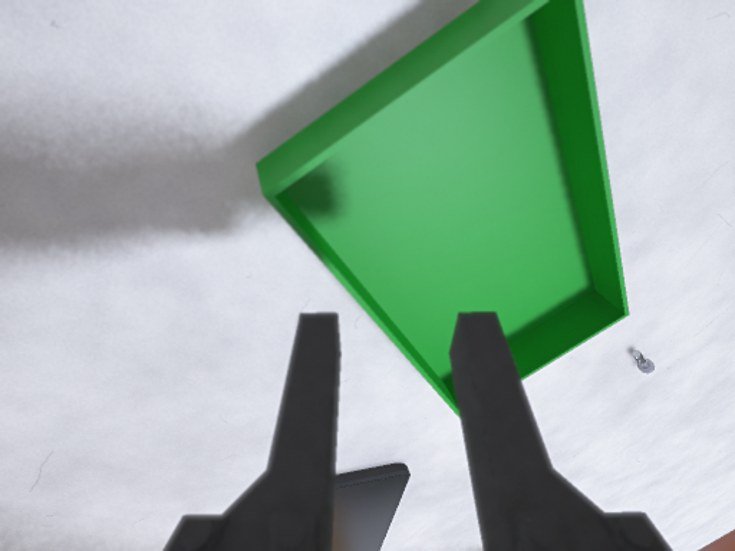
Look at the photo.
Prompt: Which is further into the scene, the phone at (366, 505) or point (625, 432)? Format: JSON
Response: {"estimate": "point (625, 432)"}

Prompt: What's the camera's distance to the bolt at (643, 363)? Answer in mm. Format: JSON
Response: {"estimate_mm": 271}

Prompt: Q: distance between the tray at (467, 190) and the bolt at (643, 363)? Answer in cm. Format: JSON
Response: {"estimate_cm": 20.5}

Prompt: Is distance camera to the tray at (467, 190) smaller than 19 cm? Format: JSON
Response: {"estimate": true}

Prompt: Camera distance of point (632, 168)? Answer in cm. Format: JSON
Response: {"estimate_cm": 17.7}

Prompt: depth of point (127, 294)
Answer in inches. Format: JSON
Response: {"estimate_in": 5.6}

